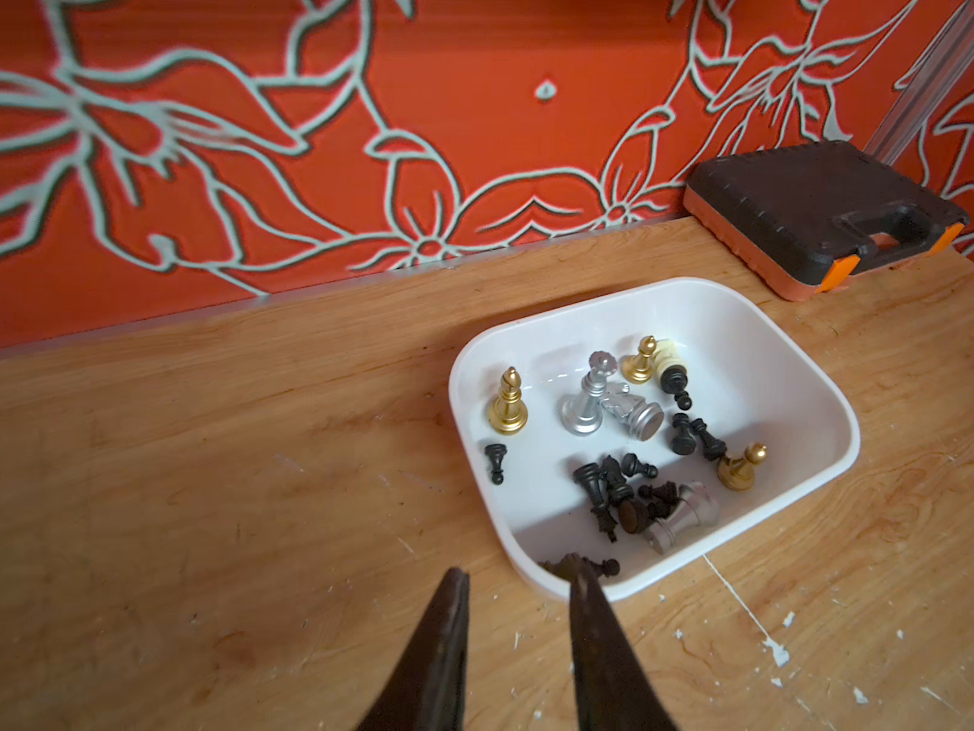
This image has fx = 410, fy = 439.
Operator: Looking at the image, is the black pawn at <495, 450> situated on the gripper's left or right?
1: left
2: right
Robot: 1
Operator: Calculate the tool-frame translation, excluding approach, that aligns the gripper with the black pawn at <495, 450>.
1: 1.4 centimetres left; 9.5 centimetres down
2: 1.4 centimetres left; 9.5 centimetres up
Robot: 1
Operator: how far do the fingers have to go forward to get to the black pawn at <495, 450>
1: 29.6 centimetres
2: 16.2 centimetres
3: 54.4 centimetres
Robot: 2
